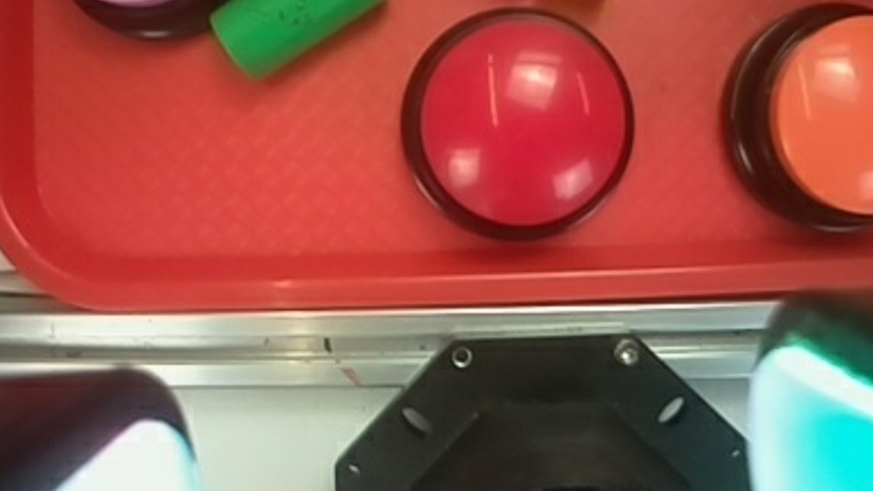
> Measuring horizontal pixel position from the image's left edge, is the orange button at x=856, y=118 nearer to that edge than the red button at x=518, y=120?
no
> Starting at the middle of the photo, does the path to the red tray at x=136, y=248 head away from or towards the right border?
away from
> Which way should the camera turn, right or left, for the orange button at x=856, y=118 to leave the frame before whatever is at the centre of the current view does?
left
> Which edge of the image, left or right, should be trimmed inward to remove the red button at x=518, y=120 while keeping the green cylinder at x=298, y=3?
right
